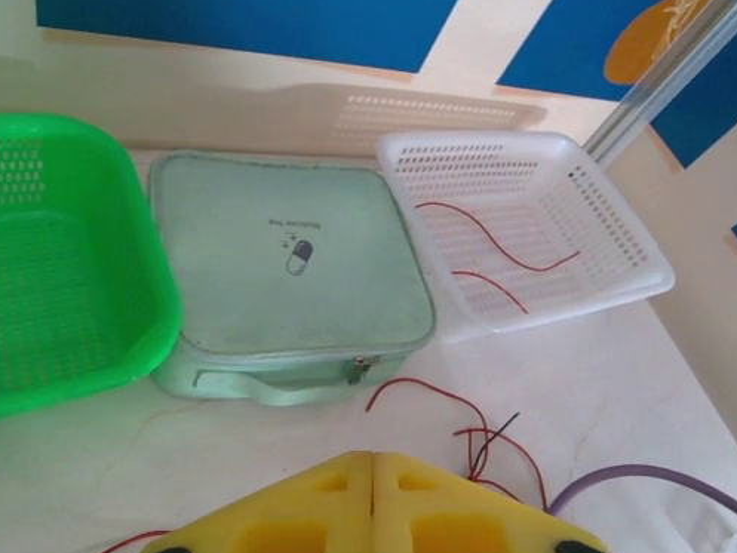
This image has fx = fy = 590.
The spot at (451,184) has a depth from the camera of 77.2cm.
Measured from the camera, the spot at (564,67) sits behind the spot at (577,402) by 11.1cm.
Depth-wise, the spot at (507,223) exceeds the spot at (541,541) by 74.9cm.
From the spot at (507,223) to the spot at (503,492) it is 37.5cm.
